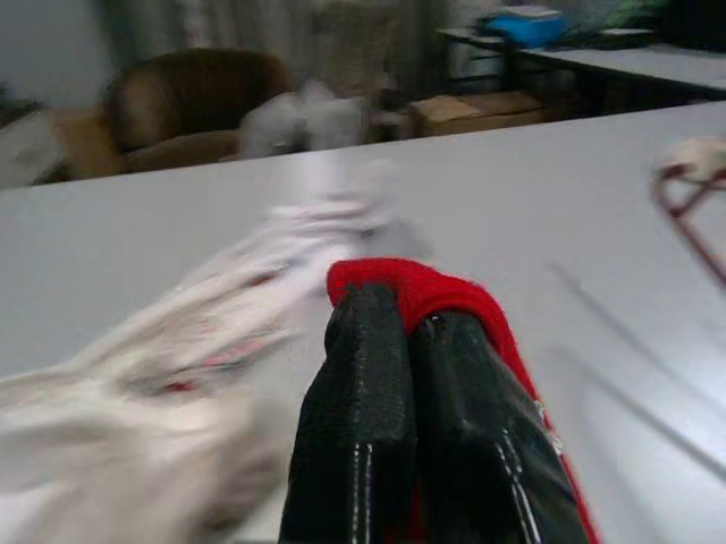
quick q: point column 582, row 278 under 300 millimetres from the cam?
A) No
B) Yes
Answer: A
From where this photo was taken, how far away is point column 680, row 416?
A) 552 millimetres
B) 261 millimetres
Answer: B
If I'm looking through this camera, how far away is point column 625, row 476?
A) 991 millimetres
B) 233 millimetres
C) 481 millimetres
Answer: B
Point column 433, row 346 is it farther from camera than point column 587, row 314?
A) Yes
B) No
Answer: B
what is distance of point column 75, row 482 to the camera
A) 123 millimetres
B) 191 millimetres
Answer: B
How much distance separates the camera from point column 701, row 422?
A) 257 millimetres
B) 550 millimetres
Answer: A
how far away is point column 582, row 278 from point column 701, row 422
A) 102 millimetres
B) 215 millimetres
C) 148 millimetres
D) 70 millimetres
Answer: C
